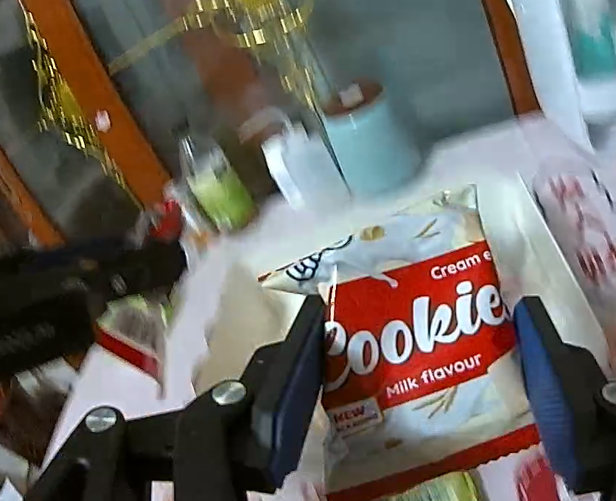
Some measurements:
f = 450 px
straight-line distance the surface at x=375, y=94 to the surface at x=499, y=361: 47.9 cm
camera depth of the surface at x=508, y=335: 10.5 cm
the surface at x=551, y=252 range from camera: 29.9 cm
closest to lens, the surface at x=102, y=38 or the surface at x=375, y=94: The surface at x=375, y=94
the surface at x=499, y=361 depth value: 10.3 cm
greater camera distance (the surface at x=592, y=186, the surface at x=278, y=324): The surface at x=278, y=324
